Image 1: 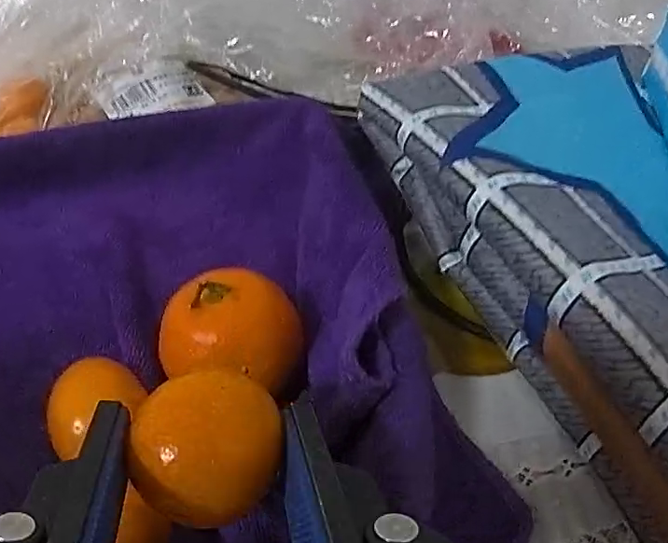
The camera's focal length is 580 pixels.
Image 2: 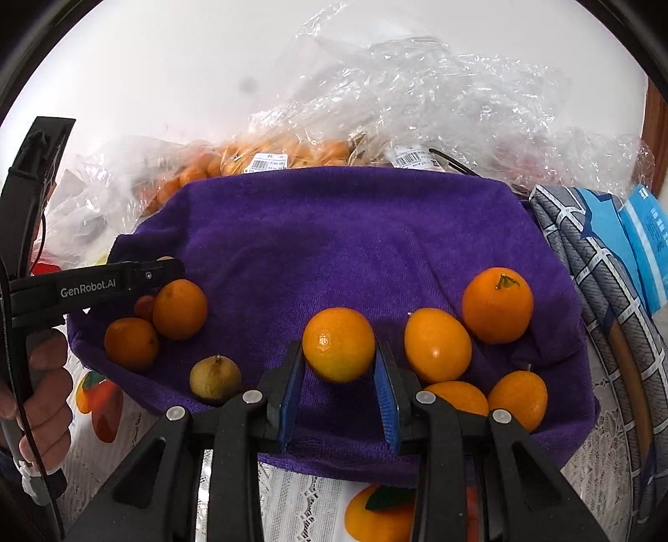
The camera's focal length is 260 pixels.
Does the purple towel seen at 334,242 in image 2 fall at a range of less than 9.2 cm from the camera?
no
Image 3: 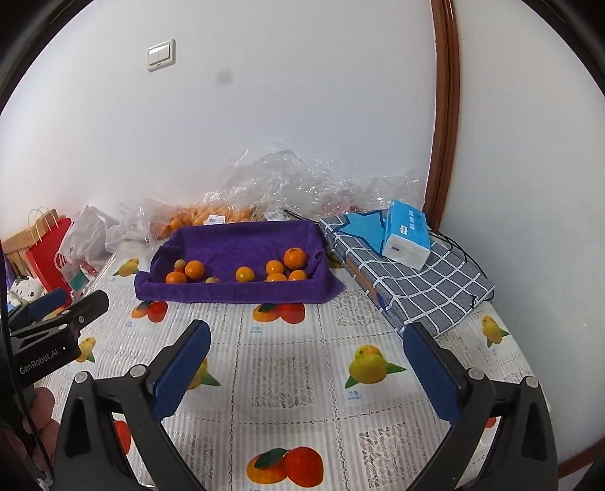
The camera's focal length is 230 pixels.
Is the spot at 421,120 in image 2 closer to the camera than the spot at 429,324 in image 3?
yes
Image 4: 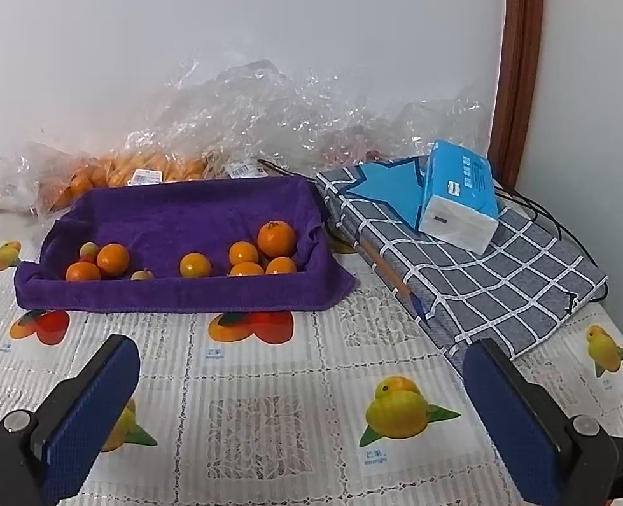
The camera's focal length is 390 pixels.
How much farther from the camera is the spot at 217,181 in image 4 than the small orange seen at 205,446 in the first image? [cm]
43.6
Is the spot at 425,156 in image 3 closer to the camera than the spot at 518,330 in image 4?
no
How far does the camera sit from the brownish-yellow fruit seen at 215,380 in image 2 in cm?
10.9
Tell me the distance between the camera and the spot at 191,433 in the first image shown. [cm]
10.0
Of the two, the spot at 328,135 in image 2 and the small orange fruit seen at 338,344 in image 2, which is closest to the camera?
small orange fruit seen at 338,344 in image 2
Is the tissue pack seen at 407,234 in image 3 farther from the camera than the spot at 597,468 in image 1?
yes
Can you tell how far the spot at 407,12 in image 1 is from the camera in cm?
31.6
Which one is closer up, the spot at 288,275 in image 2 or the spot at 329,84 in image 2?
spot at 288,275 in image 2
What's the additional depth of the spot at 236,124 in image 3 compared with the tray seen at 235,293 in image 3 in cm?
16.2
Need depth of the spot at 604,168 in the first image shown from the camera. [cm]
20.6
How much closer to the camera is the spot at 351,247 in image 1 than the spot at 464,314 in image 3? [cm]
13.5
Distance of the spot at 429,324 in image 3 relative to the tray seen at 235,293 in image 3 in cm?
30.8
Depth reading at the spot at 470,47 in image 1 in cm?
28.8
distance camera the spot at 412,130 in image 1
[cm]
20.1
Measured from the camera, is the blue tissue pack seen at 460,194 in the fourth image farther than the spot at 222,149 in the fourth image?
no
